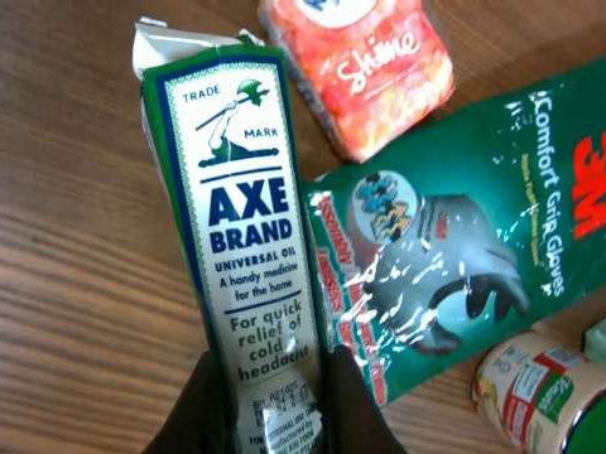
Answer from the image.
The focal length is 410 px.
**Question:** Estimate the camera's range to the glove pack at x=469, y=273.
**Answer:** About 20.9 cm

**Question:** How far is the Axe Brand box at x=235, y=216 away from point x=187, y=160?
**Answer:** About 1.2 cm

**Question:** What's the distance to point x=311, y=212 from the camera position?
**Answer:** About 17.6 cm

**Question:** From where this photo was taken, how far away is the green pack at x=506, y=240?
**Answer:** About 21.5 cm

**Question:** Is the orange packet at x=361, y=57 farther from the camera than the green-and-white box at x=241, y=240, or is it the other way around?
**Answer:** The orange packet

